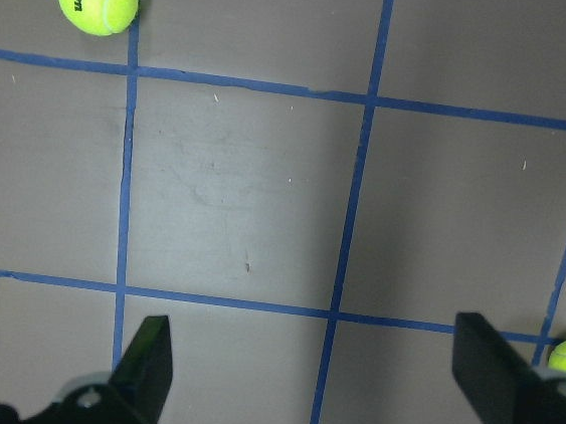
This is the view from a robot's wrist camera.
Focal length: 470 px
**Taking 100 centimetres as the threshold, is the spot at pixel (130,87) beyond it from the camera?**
nope

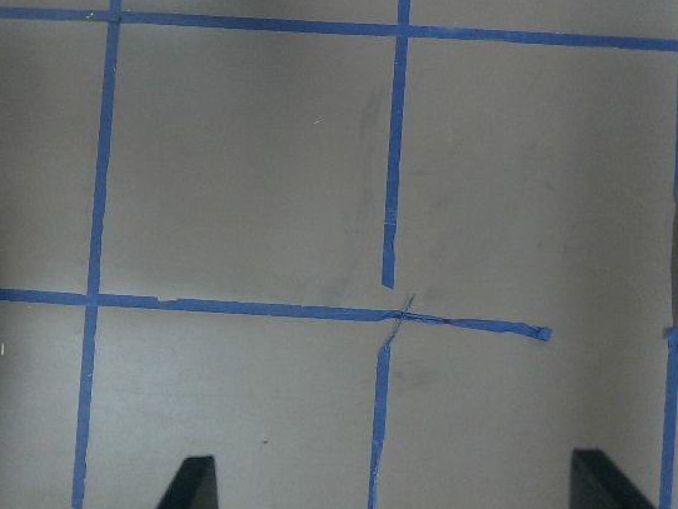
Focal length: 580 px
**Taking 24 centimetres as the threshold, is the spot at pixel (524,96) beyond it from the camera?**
yep

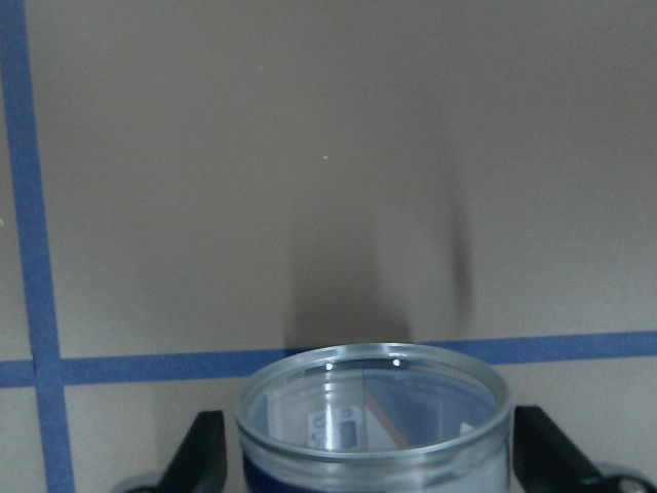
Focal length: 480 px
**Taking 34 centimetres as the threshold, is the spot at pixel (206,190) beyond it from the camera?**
nope

